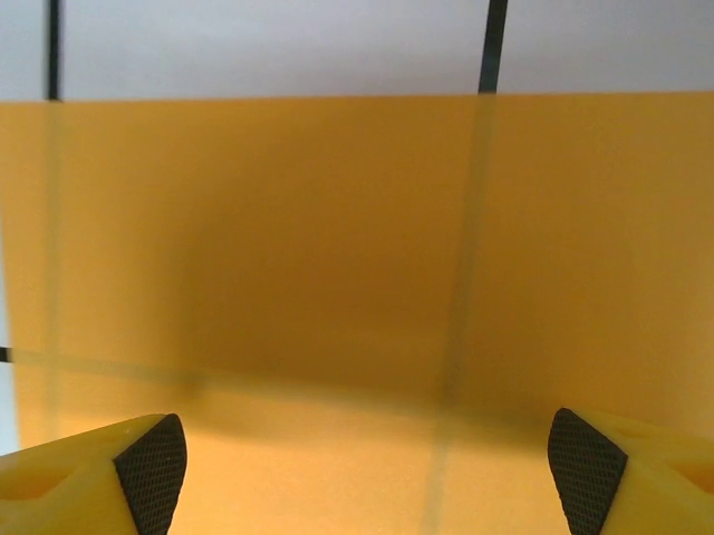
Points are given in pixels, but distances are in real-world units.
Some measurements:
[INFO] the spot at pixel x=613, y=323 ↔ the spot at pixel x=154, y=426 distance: 3.9 inches
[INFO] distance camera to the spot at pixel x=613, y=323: 3.9 inches
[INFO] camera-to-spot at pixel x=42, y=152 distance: 4.1 inches
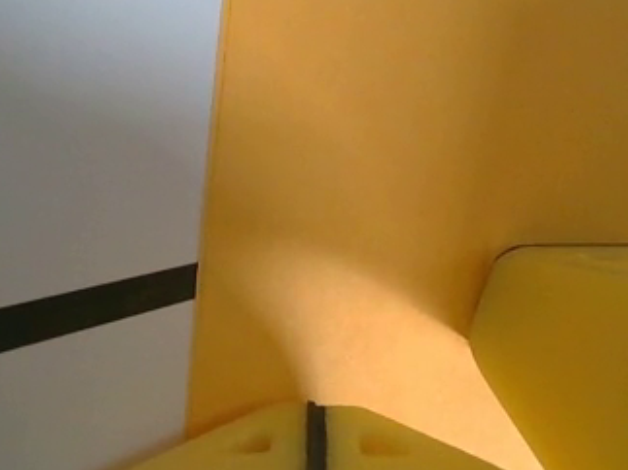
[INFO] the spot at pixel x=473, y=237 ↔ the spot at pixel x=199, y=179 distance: 1.9 inches
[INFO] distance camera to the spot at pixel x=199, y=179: 3.1 inches
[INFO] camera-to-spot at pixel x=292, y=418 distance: 3.5 inches
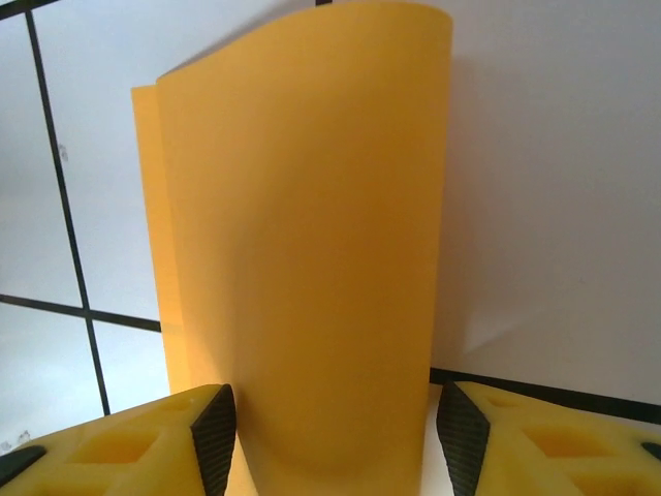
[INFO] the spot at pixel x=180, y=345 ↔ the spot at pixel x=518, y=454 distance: 4.0 inches
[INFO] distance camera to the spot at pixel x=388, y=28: 2.8 inches
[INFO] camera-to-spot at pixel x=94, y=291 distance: 5.6 inches
